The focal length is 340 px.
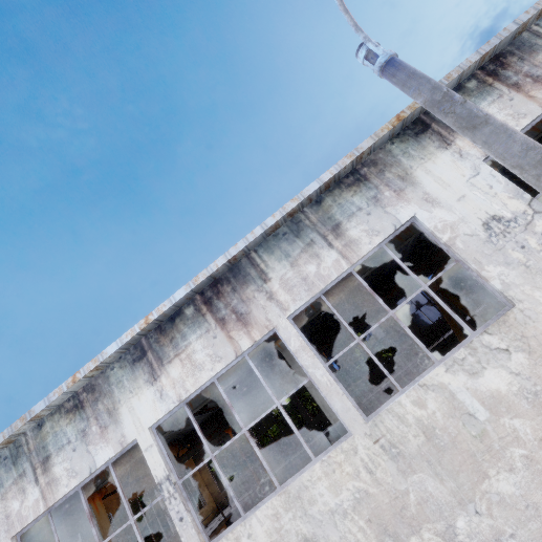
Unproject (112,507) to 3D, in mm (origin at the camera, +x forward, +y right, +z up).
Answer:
(16768, -7773, -11506)

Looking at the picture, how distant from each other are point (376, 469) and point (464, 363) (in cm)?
264

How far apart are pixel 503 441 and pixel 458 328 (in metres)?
14.9

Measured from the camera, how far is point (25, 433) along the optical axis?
8531 millimetres

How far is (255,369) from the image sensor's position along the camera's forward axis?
781 centimetres

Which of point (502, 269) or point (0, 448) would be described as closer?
point (502, 269)

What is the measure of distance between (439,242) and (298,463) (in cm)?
2114

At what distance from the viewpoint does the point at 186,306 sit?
333 inches

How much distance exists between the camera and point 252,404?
2240 cm

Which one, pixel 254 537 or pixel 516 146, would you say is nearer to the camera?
pixel 516 146

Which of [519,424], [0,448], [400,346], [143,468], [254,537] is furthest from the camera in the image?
[400,346]

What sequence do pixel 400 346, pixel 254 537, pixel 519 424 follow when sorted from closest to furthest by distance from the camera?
pixel 519 424 → pixel 254 537 → pixel 400 346

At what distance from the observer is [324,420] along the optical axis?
23954 mm

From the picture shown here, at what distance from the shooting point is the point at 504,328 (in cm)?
679

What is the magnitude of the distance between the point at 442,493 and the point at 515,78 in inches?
362

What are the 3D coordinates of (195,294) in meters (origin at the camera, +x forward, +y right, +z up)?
(8.40, -1.92, -0.56)

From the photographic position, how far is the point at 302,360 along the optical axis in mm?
7483

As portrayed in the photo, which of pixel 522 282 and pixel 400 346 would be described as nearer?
pixel 522 282

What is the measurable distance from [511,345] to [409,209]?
3.36 metres

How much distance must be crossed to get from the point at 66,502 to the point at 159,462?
5.97 m

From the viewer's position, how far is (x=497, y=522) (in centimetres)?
610

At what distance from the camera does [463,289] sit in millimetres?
16051

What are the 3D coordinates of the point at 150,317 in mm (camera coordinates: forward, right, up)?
(8113, -2950, -1104)
